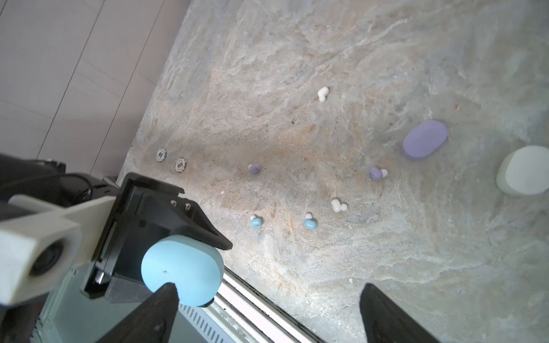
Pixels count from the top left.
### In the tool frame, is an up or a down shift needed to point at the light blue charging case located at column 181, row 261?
Down.

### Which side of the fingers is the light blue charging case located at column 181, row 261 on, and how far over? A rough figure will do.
Left: 6 cm.

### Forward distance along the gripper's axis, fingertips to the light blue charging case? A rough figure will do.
4 cm.

